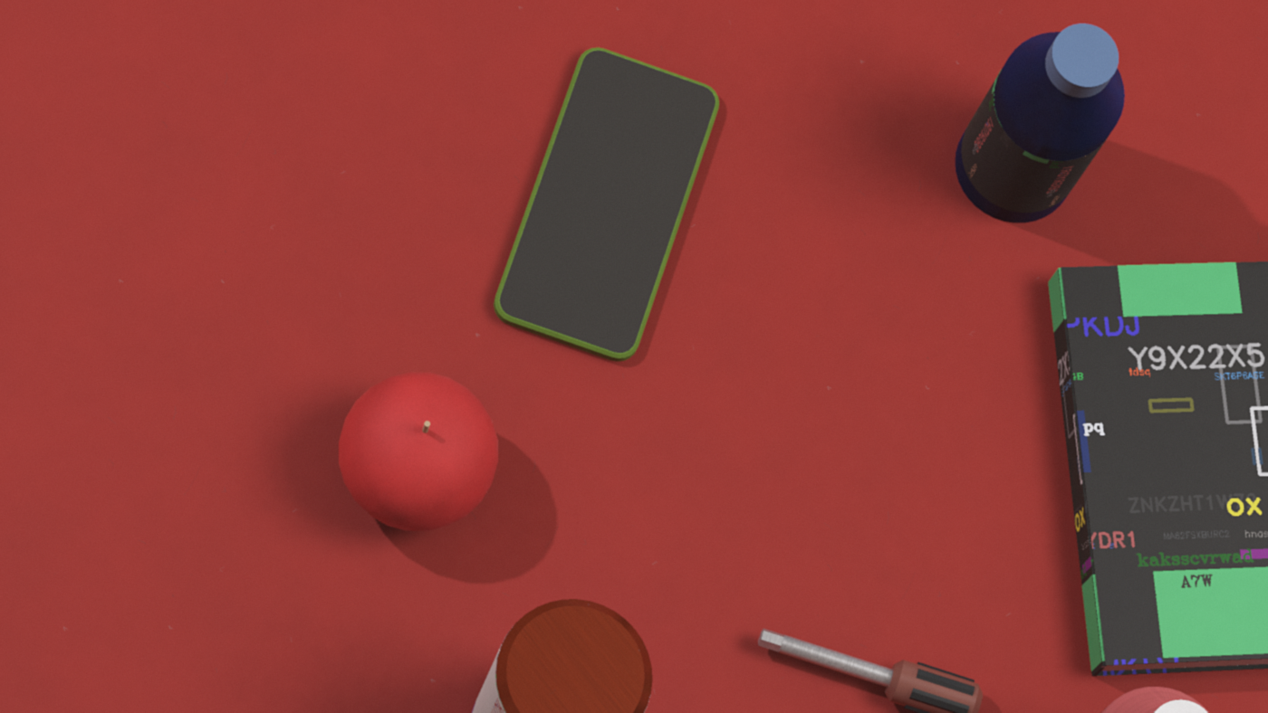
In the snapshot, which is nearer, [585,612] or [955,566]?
[585,612]

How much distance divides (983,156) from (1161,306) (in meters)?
0.110

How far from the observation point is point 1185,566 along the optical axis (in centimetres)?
190.7

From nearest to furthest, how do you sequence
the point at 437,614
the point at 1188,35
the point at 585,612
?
the point at 585,612 → the point at 437,614 → the point at 1188,35

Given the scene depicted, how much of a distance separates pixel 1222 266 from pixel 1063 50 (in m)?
0.166

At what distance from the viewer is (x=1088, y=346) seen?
1.933 metres

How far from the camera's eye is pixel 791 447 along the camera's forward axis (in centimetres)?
192.1

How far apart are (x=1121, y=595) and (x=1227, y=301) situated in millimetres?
154

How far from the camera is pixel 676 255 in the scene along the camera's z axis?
1.942 metres

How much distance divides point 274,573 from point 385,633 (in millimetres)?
56

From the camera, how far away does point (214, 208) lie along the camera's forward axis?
1.918 m

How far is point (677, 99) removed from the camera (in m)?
1.957

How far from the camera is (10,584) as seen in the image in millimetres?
1851

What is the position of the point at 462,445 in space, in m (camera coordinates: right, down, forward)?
(-0.075, 0.039, 1.835)

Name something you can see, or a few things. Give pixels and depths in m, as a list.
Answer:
- screwdriver (898, 680): 1.873 m

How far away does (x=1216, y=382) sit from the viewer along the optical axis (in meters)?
1.937

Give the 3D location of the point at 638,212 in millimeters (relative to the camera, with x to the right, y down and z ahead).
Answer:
(2, -67, 1937)
